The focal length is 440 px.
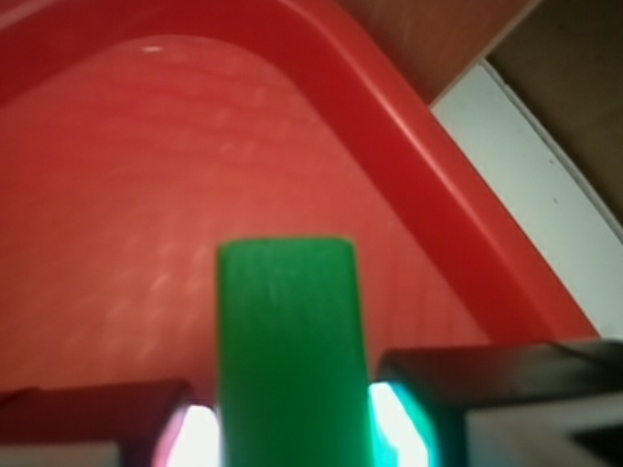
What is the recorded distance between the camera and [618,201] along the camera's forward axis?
0.449 ft

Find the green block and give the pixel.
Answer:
(288, 377)

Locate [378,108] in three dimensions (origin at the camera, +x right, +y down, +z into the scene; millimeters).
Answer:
(17, -31, 109)

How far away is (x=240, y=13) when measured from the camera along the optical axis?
0.114m

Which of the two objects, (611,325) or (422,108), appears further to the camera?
(611,325)

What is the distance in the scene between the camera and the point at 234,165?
0.371 ft

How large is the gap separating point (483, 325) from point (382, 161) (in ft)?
0.168

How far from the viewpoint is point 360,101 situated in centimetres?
11.1

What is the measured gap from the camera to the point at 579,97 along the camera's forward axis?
0.128 m

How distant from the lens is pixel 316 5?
110 millimetres

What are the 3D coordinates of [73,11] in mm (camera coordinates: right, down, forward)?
(-58, -55, 101)

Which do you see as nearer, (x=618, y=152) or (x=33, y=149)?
(x=33, y=149)

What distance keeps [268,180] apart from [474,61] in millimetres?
56

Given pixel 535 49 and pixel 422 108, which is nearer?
pixel 422 108

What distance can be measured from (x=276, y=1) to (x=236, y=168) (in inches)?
1.71

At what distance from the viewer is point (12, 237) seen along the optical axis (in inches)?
3.84

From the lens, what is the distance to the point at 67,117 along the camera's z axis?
0.348ft

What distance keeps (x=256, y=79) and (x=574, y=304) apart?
99 mm
